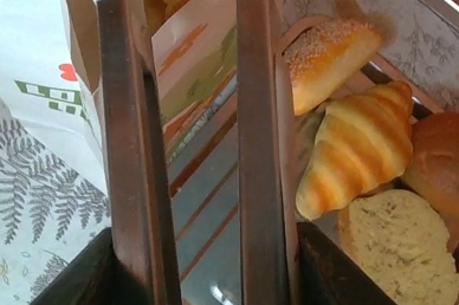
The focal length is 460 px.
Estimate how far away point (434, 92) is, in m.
0.451
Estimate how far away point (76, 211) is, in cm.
36.6
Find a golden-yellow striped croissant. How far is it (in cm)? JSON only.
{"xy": [363, 138], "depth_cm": 37.3}
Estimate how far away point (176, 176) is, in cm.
38.3
